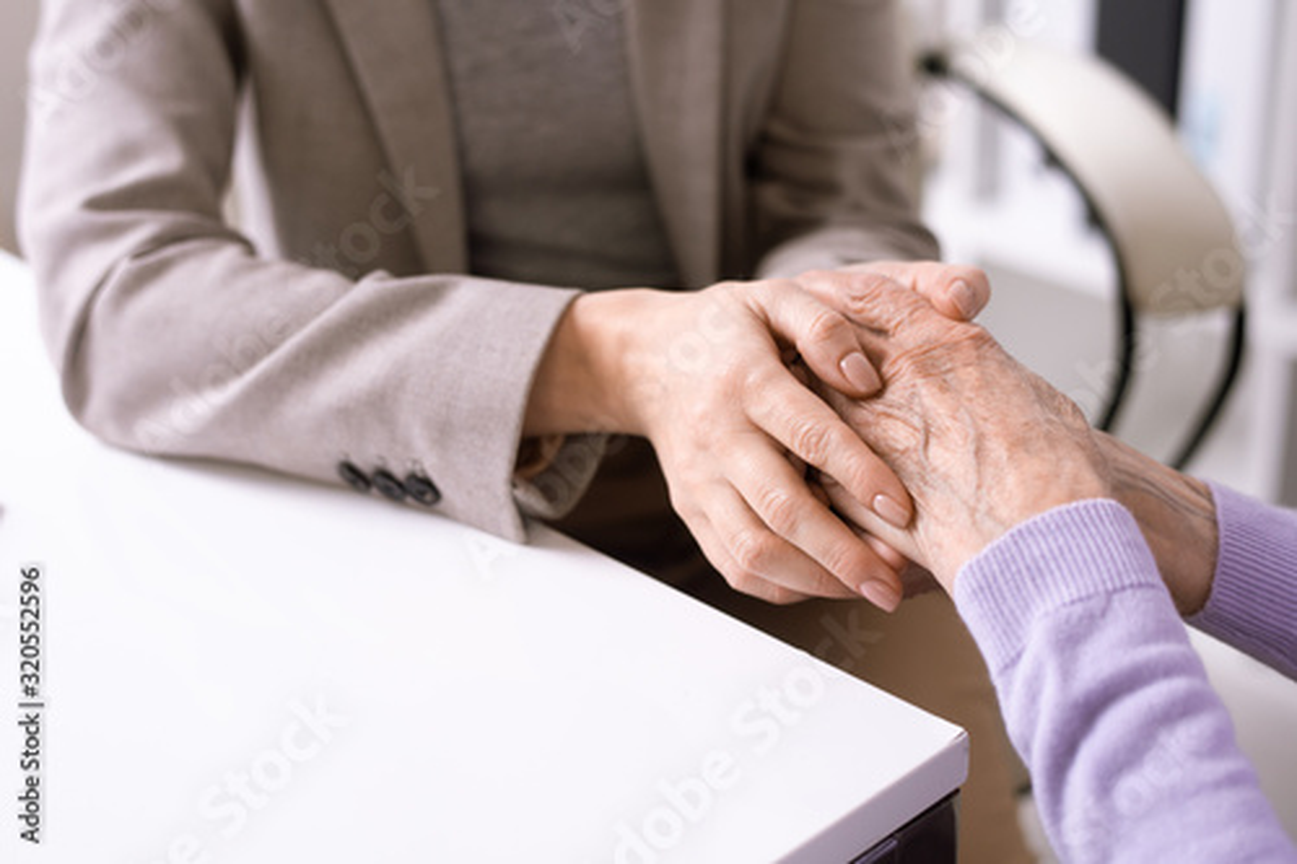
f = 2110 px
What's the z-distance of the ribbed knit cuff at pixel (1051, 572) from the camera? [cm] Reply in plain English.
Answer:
The distance from the camera to the ribbed knit cuff at pixel (1051, 572) is 74.6 cm.
